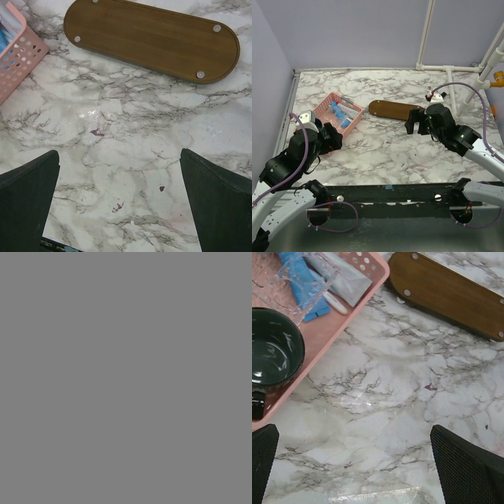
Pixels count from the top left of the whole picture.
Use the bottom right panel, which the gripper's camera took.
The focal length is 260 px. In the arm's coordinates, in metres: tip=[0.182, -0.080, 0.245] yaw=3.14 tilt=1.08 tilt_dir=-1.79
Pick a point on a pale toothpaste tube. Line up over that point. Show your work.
Pale toothpaste tube: pixel (349, 280)
Where the gripper would land: (299, 436)
Error right in the image ≈ 0.061 m
Error up in the image ≈ 0.236 m
Image right, in the arm's axes = (cos(yaw), sin(yaw)) = (cos(3.14), sin(3.14)) = (-1.000, 0.002)
Image up, in the arm's axes = (-sin(yaw), cos(yaw)) = (-0.002, -1.000)
Move = error right * image right + error up * image up = 0.061 * (-1.000, 0.002) + 0.236 * (-0.002, -1.000) = (-0.061, -0.236) m
New position = tip + move = (0.182, -0.080) + (-0.061, -0.236) = (0.121, -0.316) m
Length of the move = sqrt((-0.061)^2 + (-0.236)^2) = 0.244 m
Lined up to begin with (within 0.02 m)? 0.244 >= 0.02, so no
